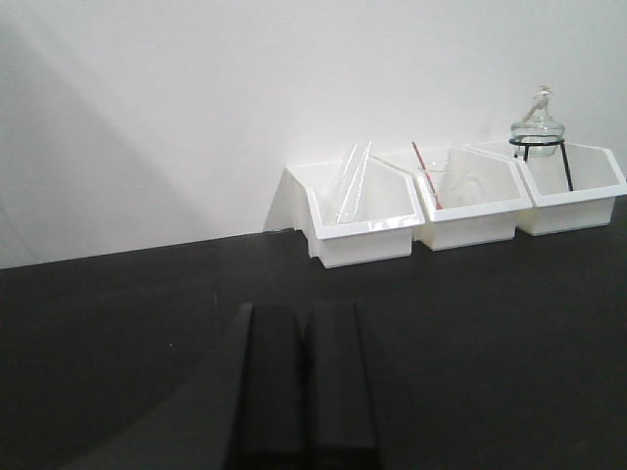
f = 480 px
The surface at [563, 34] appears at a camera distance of 866 mm.
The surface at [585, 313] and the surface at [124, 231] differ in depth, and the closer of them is the surface at [585, 313].
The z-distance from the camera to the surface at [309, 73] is 793 mm.
